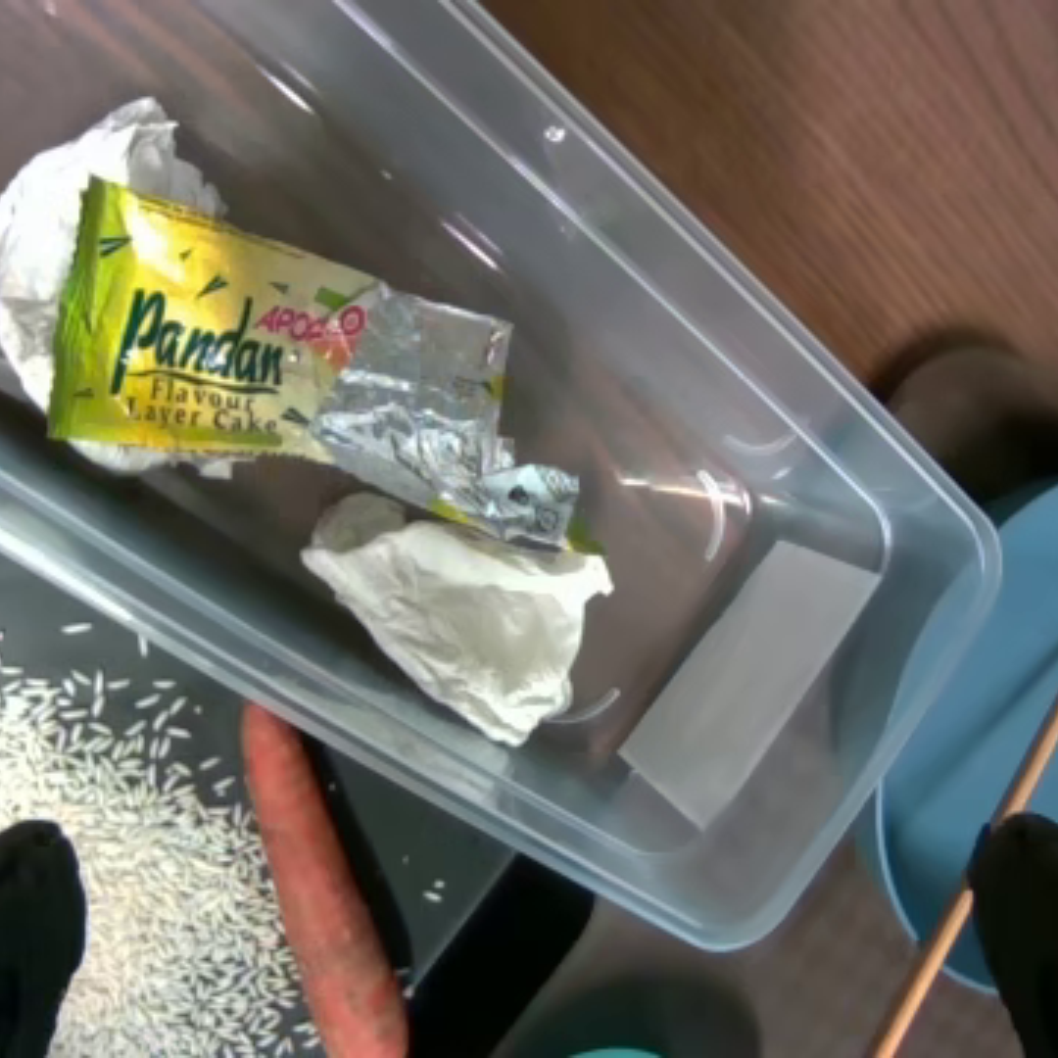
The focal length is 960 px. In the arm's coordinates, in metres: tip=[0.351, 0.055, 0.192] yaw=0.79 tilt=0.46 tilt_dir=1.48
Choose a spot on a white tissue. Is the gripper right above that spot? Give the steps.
White tissue: pixel (465, 601)
Going straight down, the gripper lands at: (274, 540)
Error right in the image: about 0.047 m
Error up in the image: about -0.014 m
Image right, in the arm's axes = (cos(yaw), sin(yaw)) = (cos(0.79), sin(0.79)) = (0.704, 0.710)
Image up, in the arm's axes = (-sin(yaw), cos(yaw)) = (-0.710, 0.704)
Move = error right * image right + error up * image up = 0.047 * (0.704, 0.710) + (-0.014) * (-0.710, 0.704) = (0.043, 0.024) m
Target = tip + move = (0.351, 0.055) + (0.043, 0.024) = (0.394, 0.079) m
Distance to move = sqrt(0.043^2 + 0.024^2) = 0.049 m
Lined up (within 0.02 m)? 0.049 >= 0.02, so no
